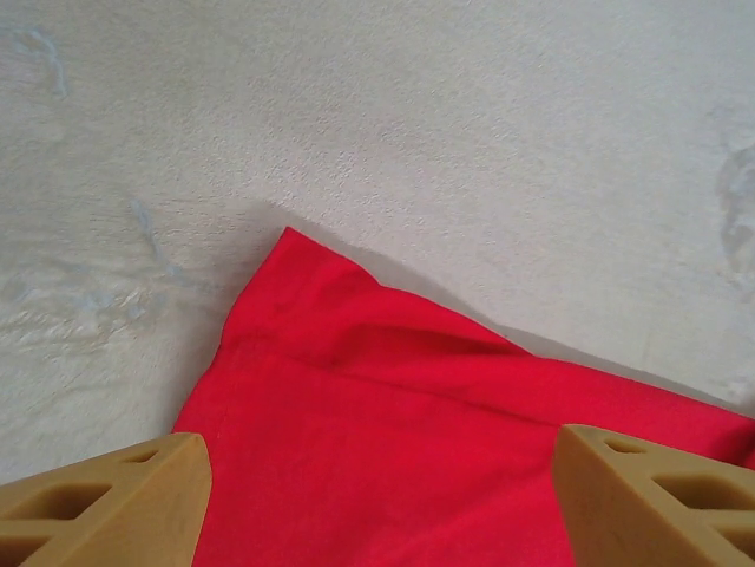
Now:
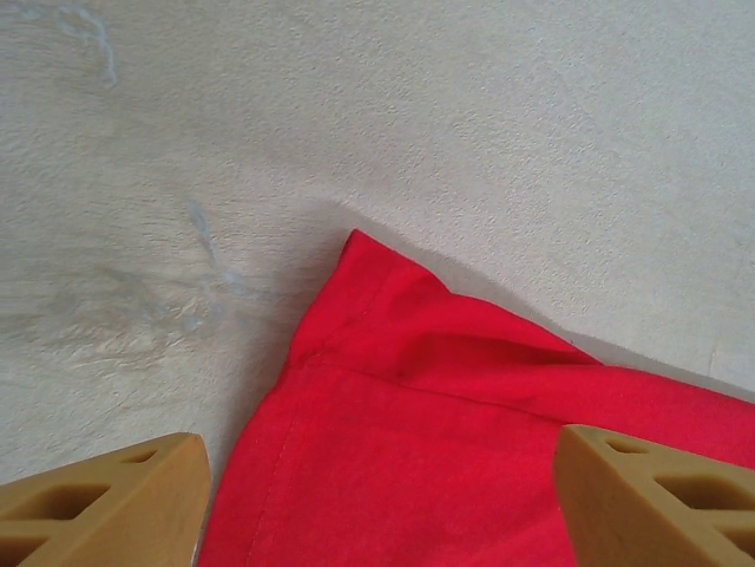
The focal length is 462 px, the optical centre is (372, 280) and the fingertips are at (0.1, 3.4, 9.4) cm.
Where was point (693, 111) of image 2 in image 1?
[612, 123]
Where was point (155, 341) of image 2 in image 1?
[100, 328]
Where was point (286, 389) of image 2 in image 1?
[219, 373]
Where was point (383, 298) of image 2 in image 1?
[312, 289]
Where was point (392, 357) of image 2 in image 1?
[325, 345]
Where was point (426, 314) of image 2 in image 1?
[357, 305]
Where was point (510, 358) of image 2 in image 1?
[442, 349]
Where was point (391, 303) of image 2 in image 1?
[320, 294]
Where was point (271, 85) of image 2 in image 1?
[209, 98]
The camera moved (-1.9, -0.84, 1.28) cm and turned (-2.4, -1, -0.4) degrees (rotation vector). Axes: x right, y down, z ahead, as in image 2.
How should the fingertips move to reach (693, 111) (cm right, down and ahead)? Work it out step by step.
Same point in image 1: (612, 123)
Lens distortion: small
Corrected for the turn = (612, 123) rotated by (2.4, 1, 0.4) degrees = (627, 101)
Shift in x = 627 - 693 = -66 px
Pixels from centre = 627 - 372 = 255 px
Depth = (focal length * move right - pixels from centre * move ahead) / shift = (462 * (-1.9) - 255 * 1.28) / (-66) = (-877.8 - 326.4) / (-66) = -1204.2 / (-66) = 18.2 cm
Right of the camera: about 12.8 cm
Down from the camera: about -6.8 cm
Offset = (right, down, depth) - fingertips = (12.8, -6.8, 18.2) - (0.1, 3.4, 9.4) = (12.7, -10.2, 8.8) cm
Would closing now pinch that exact spot? no
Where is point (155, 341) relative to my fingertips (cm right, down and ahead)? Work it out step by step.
Same point in image 1: (100, 328)
Lens distortion: small
Corrected for the turn = (100, 328) rotated by (2.4, 1, 0.4) degrees = (111, 306)
Shift in x = 111 - 155 = -44 px
Pixels from centre = 111 - 372 = -261 px
Depth = (focal length * move right - pixels from centre * move ahead) / shift = (462 * (-1.9) - (-261) * 1.28) / (-44) = (-877.8 - (-334.08)) / (-44) = -543.72 / (-44) = 12.4 cm
Right of the camera = (x - centre x) * depth / focal length = (155 - 372) * 12.4 / 462 = -5.8 cm
Down from the camera = (y - centre y) * depth / focal length = (341 - 280) * 12.4 / 462 = 1.6 cm
Offset = (right, down, depth) - fingertips = (-5.8, 1.6, 12.4) - (0.1, 3.4, 9.4) = (-5.9, -1.8, 3.0) cm
Would closing now pinch that exact spot? no
